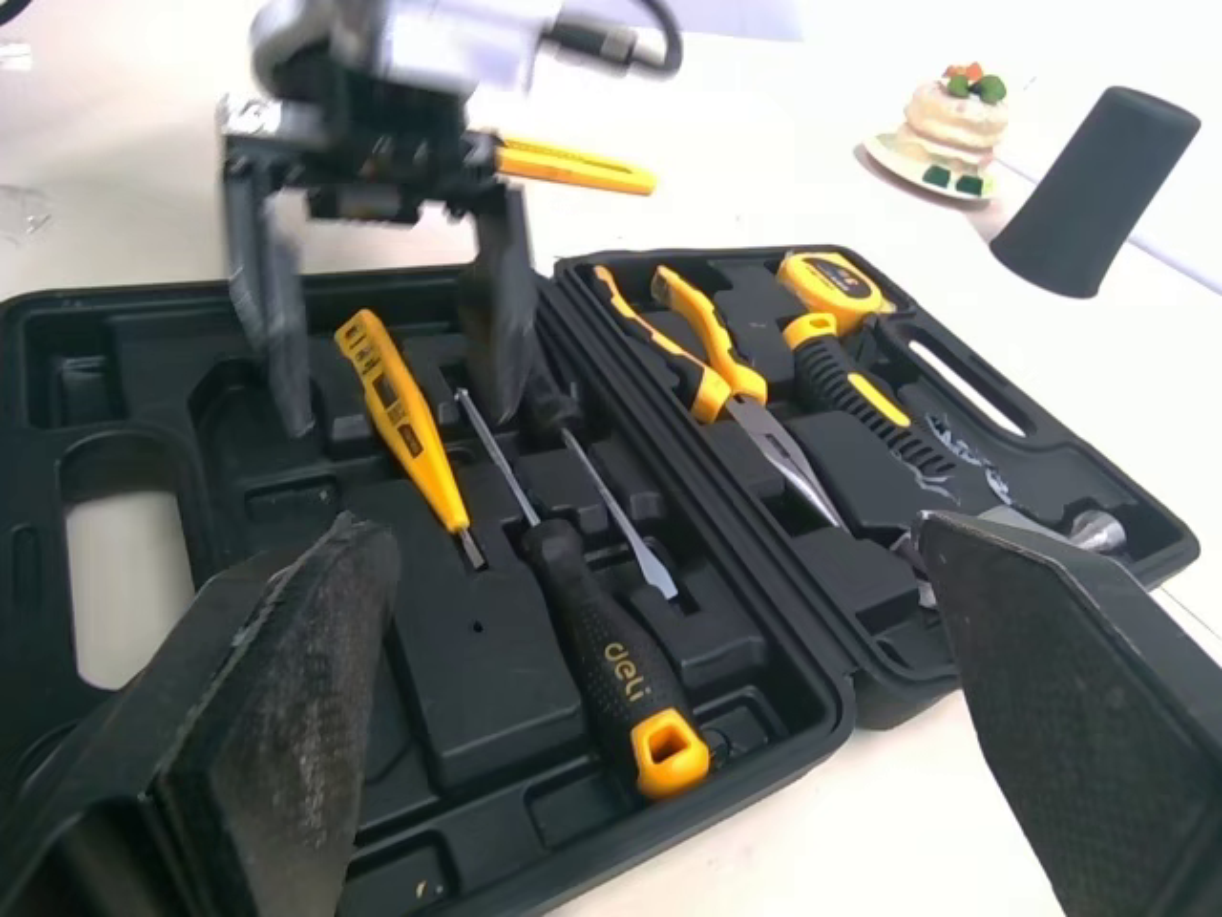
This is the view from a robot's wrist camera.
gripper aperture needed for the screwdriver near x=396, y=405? around 1.5 centimetres
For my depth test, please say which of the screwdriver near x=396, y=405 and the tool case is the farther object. the screwdriver
